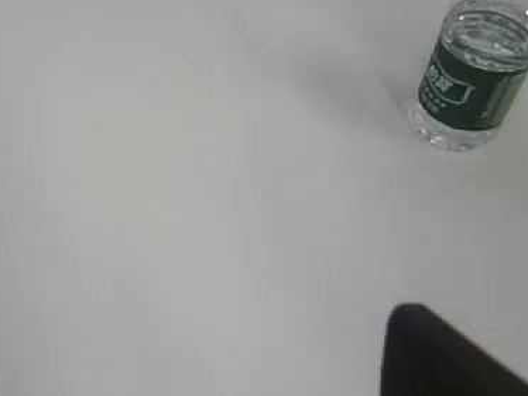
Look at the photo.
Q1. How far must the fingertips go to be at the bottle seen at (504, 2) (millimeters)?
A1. 378 millimeters

